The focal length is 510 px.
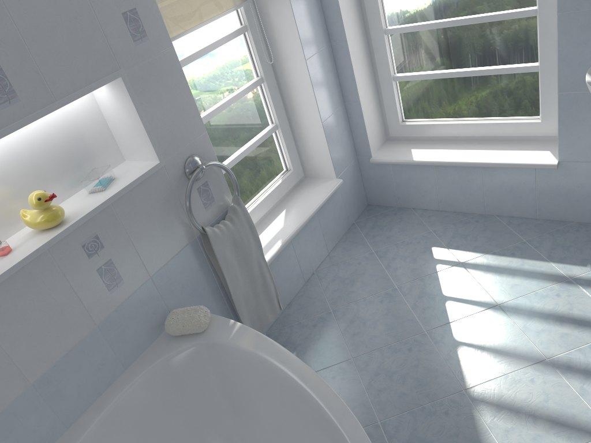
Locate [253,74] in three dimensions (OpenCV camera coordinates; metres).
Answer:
(-0.21, -0.72, 2.50)

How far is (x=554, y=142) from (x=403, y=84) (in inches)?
32.4

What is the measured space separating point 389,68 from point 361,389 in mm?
1691

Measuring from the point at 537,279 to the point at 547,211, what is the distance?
47 cm

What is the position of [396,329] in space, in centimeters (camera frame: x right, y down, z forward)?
(44, 47, 223)

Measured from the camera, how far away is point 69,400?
64.3 inches

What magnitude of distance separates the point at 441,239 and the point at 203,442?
1.54 metres

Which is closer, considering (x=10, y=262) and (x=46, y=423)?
(x=10, y=262)

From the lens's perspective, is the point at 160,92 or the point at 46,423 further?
the point at 160,92

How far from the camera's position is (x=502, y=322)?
210 centimetres

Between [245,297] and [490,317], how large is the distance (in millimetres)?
1035

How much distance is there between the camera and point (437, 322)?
2196mm

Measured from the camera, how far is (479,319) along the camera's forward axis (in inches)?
84.5

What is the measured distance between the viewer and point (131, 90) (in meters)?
1.71

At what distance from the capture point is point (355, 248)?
2.81 m

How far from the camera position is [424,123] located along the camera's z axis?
2.85 metres

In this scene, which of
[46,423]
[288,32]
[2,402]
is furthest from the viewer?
[288,32]

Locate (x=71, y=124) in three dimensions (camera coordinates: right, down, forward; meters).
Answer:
(-0.77, -0.33, 1.75)

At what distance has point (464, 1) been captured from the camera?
239 centimetres

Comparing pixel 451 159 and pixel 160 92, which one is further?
pixel 451 159

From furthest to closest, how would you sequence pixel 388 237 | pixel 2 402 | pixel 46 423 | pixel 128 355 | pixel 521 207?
1. pixel 388 237
2. pixel 521 207
3. pixel 128 355
4. pixel 46 423
5. pixel 2 402

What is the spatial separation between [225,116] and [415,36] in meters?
1.07

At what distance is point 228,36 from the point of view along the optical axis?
2327 mm
